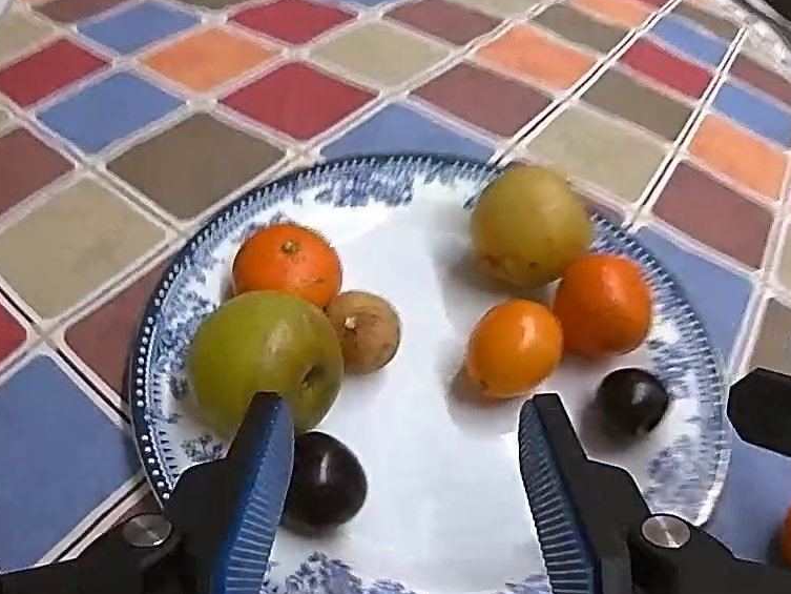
Input: If the green apple located at (259, 359) must leave the photo by the nearest side, which way does it travel, right or left?
Output: left
Input: Held up as a printed transparency and seen from its reverse side, which side of the small brown fruit located at (368, 330) would the yellow pear located at (529, 225) be on, left or right?
Output: left
Input: A guess about which side of the yellow pear located at (529, 225) the small brown fruit located at (368, 330) is on turned out incorrect. Which side was guessed, left or right?
Output: right
